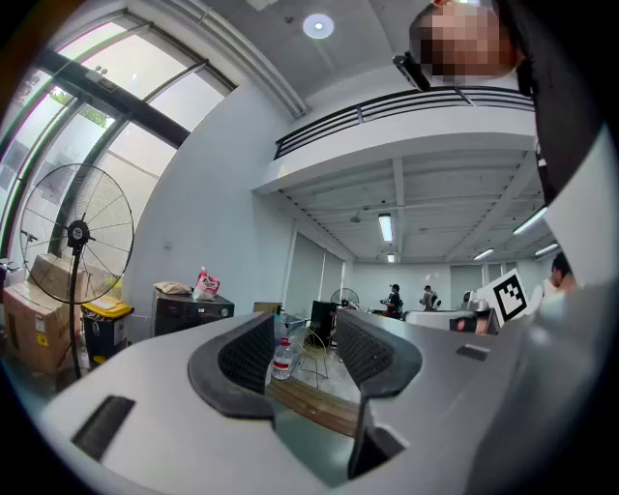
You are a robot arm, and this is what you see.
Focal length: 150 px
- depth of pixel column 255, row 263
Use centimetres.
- The depth is 217.2 cm.
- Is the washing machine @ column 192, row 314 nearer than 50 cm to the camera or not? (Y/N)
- N.
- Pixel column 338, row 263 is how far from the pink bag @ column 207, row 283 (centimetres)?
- It comes to 465.0 cm.
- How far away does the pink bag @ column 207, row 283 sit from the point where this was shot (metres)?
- Maybe 1.024 m.
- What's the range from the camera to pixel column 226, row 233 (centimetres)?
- Its depth is about 178.3 cm.
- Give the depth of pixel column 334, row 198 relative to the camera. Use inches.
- Roughly 96.7 in.
